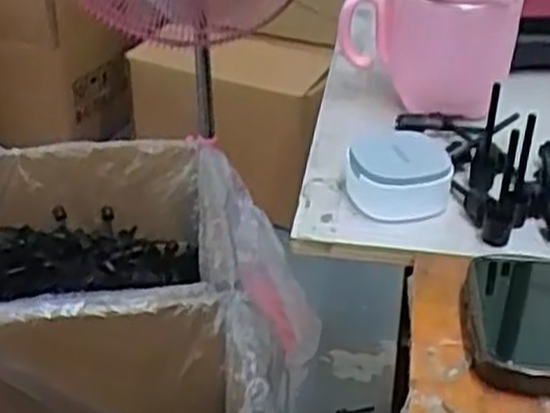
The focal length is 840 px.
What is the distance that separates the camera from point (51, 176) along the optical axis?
1.076m

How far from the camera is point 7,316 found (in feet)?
2.545

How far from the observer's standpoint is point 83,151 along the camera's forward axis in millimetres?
1062

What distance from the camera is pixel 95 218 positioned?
3.581ft

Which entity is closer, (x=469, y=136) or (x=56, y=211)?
(x=469, y=136)

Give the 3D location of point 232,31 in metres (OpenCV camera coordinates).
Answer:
(-0.061, -0.251, 1.202)

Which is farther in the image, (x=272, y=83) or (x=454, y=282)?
(x=272, y=83)

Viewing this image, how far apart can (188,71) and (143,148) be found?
52.8 centimetres

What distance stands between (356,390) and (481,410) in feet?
3.259

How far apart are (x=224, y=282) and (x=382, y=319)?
588 mm

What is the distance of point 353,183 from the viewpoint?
1.473 ft

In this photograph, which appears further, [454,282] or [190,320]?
[190,320]

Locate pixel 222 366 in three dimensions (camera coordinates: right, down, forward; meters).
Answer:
(-0.051, 0.155, 0.814)

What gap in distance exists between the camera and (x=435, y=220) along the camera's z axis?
44.8 centimetres

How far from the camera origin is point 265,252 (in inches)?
42.52

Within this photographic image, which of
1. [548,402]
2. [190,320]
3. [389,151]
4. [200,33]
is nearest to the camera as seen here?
[548,402]

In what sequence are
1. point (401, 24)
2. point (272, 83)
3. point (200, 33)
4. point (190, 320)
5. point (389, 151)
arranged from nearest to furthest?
1. point (389, 151)
2. point (401, 24)
3. point (190, 320)
4. point (200, 33)
5. point (272, 83)

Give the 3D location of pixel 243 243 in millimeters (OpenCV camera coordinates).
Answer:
(-41, 48, 1081)

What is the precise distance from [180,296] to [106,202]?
330 millimetres

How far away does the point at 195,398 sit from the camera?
0.827 meters

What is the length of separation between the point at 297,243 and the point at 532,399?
14.7 cm

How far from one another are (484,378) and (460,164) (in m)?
0.177

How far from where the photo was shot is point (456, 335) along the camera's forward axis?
370mm
